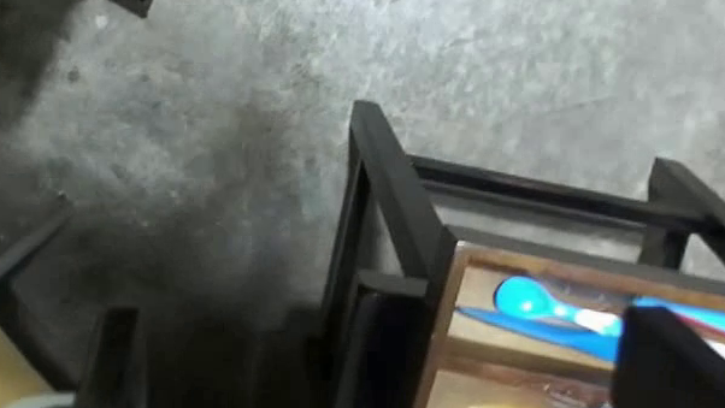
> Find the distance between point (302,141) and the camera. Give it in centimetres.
Point (302,141) sits about 126.8 cm away.
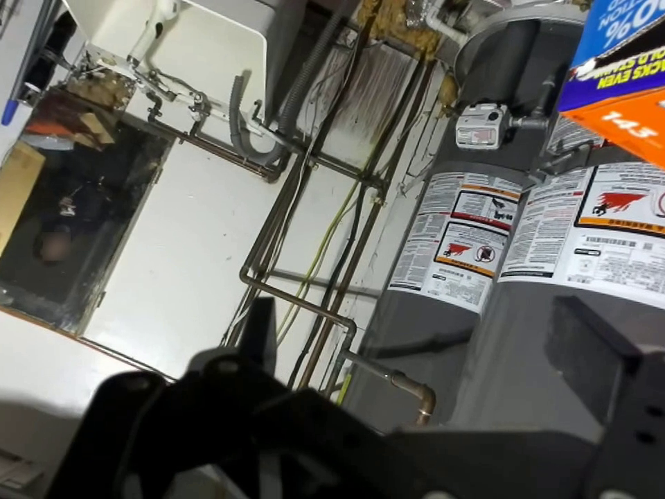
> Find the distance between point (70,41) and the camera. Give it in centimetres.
Point (70,41) sits about 168.7 cm away.
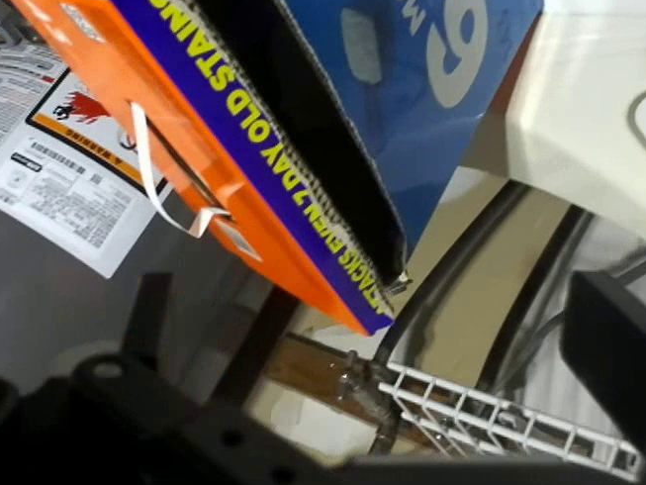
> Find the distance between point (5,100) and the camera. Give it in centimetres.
Point (5,100) sits about 82.8 cm away.
